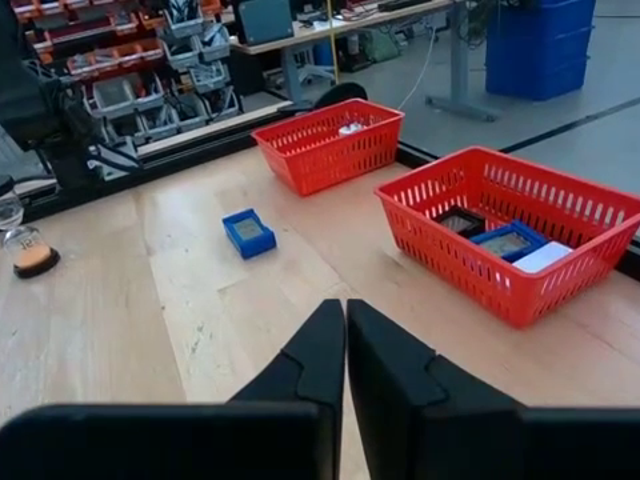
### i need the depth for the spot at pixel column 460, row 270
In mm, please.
300

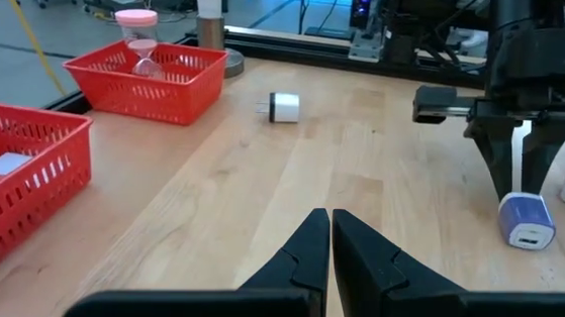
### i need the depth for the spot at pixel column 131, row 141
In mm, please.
344

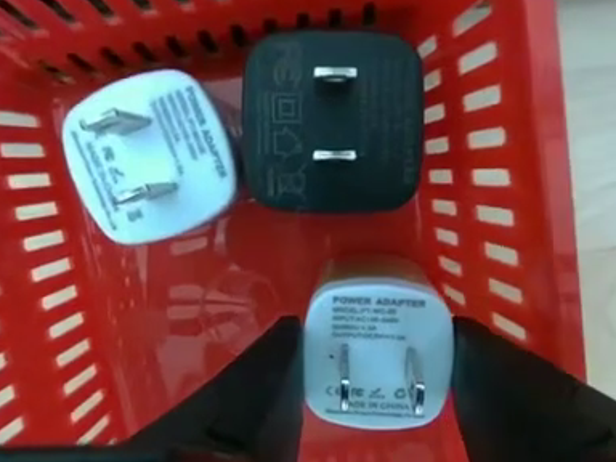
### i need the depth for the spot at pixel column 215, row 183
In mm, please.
90

